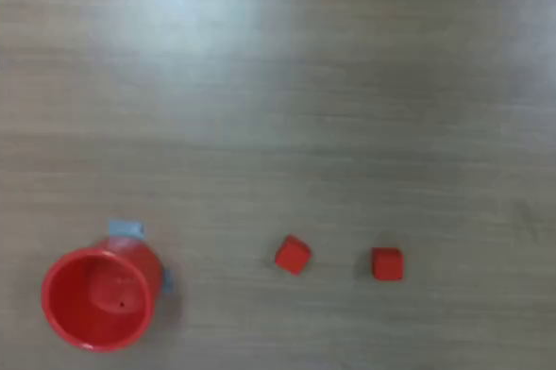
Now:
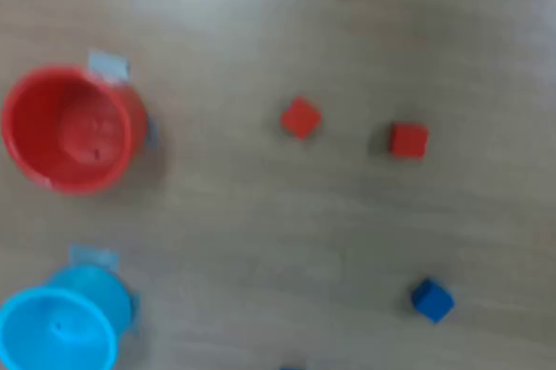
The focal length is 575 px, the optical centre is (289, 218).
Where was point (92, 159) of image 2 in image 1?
[119, 309]
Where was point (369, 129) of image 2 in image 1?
[353, 258]
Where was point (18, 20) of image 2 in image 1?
[47, 203]
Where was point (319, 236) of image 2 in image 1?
[322, 352]
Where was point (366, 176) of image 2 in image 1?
[356, 297]
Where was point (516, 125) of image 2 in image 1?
[480, 241]
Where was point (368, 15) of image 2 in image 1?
[340, 167]
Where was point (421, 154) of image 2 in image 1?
[400, 277]
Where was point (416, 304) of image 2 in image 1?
out of view
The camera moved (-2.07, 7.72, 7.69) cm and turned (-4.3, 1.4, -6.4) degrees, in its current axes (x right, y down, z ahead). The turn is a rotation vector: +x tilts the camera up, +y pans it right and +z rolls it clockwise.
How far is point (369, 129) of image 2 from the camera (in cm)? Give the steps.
Same point in image 1: (353, 258)
Lens distortion: small
Corrected for the turn = (353, 258) rotated by (4.3, -1.4, 6.4) degrees = (336, 221)
Parallax in y = 221 − 129 = 92 px
Pixels from centre = 221 − 218 = 3 px
Depth = (focal length × move down − pixels from centre × move ahead) / parallax = (575 × 7.72 − 3 × 7.69) / 92 = (4439 − 23.07) / 92 = 4415.93 / 92 = 48.0 cm
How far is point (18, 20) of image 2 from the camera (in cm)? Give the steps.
Same point in image 1: (47, 203)
Lens distortion: small
Corrected for the turn = (47, 203) rotated by (4.3, -1.4, 6.4) degrees = (34, 131)
Parallax in y = 131 − 20 = 111 px
Pixels from centre = 131 − 218 = -87 px
Depth = (focal length × move down − pixels from centre × move ahead) / parallax = (575 × 7.72 − (-87) × 7.69) / 111 = (4439 − (-669.03)) / 111 = 5108.03 / 111 = 46.0 cm
